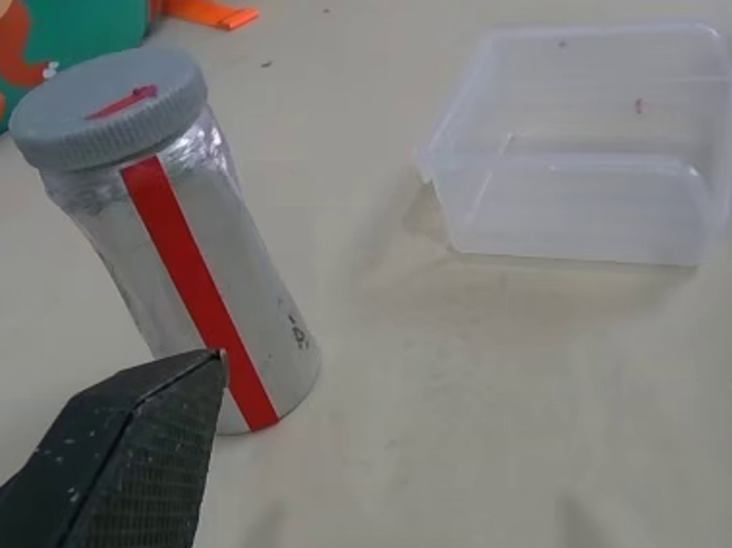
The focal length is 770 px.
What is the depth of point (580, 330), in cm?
24.1
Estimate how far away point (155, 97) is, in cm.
18.0
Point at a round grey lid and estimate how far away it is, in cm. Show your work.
Pixel: (114, 107)
Opposite edges: (17, 139), (202, 78)
Span in pixels = sqrt((202 - 17)^2 + (139 - 78)^2) = 195 px
Physical span: about 4.6 cm
Depth = focal length * physical span / span in pixels = 770 * 4.6 / 195 = 18.2 cm
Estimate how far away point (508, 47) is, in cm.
31.7
